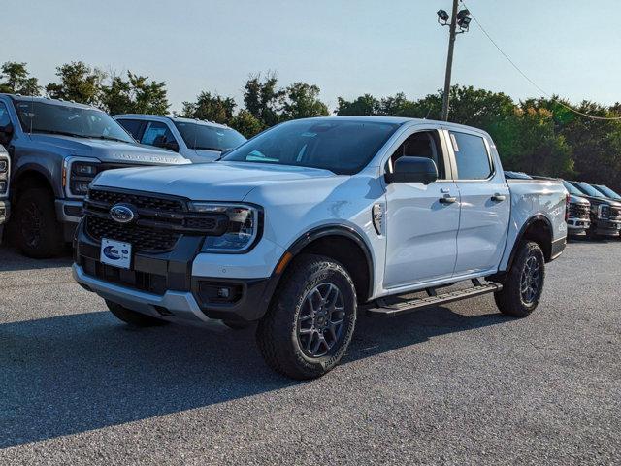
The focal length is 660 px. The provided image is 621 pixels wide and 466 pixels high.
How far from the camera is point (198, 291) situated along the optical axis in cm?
384

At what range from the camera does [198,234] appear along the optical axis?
3902mm

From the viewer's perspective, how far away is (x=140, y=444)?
10.5 ft

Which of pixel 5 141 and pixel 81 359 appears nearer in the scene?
pixel 81 359

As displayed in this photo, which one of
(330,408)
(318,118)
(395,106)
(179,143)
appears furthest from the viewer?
(395,106)

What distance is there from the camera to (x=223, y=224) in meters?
3.86

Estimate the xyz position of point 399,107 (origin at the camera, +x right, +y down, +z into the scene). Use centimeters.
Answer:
(869, -1230, 6431)

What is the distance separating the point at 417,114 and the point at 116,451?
55.3 m

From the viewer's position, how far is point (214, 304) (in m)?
3.85

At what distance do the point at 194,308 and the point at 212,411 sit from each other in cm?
59

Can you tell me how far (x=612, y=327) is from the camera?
654 cm

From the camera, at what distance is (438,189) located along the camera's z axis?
5.28 meters

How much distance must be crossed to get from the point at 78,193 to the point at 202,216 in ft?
14.7

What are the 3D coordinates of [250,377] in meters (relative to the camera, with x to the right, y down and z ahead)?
(-0.39, 0.95, 4.32)

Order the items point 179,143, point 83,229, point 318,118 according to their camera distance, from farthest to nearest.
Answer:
point 179,143 → point 318,118 → point 83,229

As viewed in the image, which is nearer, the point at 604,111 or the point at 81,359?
the point at 81,359

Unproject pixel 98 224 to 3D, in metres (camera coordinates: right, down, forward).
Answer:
(-1.43, -0.06, 4.45)

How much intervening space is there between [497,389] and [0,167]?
582 cm

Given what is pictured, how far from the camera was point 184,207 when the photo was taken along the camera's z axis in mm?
3904

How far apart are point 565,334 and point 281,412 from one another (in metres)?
3.44

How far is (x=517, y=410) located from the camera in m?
4.00

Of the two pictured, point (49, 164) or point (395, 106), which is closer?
point (49, 164)

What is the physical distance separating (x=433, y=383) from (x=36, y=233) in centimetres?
563
